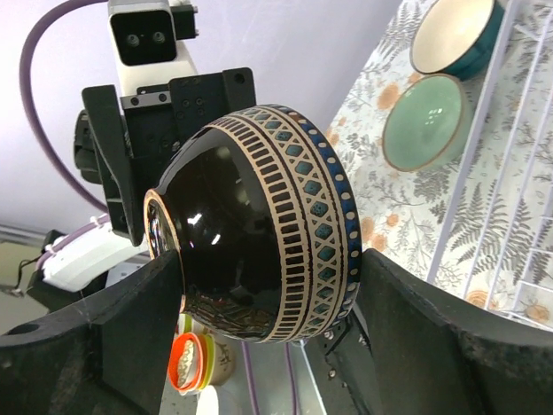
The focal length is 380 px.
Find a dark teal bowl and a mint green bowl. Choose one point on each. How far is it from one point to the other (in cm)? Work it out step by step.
Dark teal bowl: pixel (454, 40), depth ≈ 47.2 cm
Mint green bowl: pixel (428, 126), depth ≈ 48.8 cm
Offset in the image plane ≈ 10.7 cm
Depth offset = 48.8 − 47.2 = 1.6 cm
Straight-line distance = √(offset in the image plane² + depth offset²) = √(10.7² + 1.6²) = 10.8 cm
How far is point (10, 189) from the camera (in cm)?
74.0
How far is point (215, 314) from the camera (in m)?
0.143
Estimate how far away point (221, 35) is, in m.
0.667
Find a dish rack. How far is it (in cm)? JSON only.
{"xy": [545, 208], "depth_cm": 35.8}
